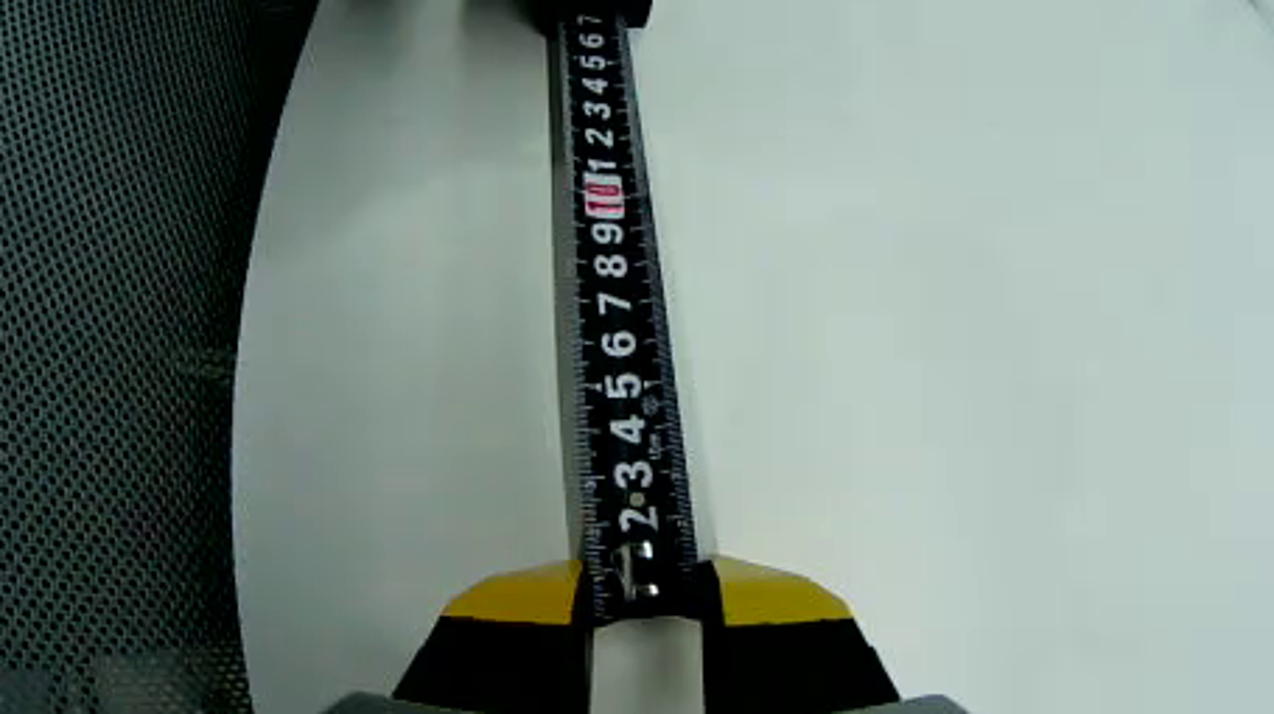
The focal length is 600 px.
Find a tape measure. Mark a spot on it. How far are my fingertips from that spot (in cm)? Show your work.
Where the fingertips would meet: pixel (649, 556), depth ≈ 12.5 cm
Tape measure: pixel (623, 415), depth ≈ 12.7 cm
Forward = object depth − fingertip depth = 12.7 − 12.5 = 0.2 cm
Right of the fingertips ≈ -0.6 cm
Down from the fingertips ≈ -3.3 cm
Total distance = √(forward² + right² + down²) = √(0.2² + (-0.6)² + (-3.3)²) = 3.4 cm
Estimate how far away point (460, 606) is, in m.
0.08
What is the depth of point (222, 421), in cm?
15.9
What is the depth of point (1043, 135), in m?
0.17
